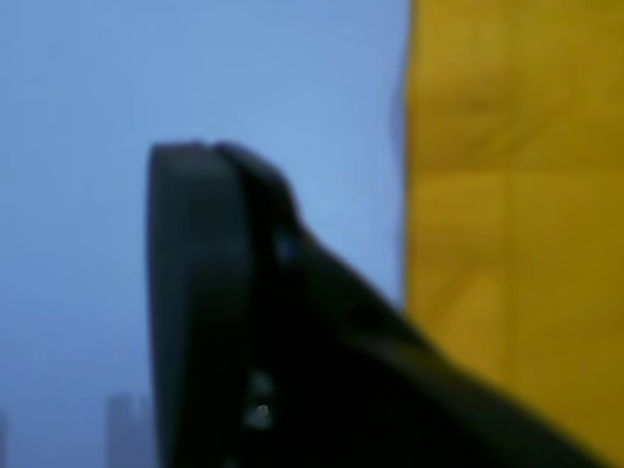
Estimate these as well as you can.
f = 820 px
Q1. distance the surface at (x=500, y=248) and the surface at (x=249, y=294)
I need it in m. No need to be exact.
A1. Approx. 0.12 m.

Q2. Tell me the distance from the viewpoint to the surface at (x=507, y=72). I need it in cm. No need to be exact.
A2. Approx. 22 cm.

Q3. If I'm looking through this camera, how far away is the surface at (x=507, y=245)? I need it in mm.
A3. Approx. 206 mm.

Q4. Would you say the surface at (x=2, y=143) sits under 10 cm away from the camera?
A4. No.

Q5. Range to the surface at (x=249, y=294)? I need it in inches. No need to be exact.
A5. Approx. 4 in.

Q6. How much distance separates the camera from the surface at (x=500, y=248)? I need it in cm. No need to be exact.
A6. Approx. 21 cm.

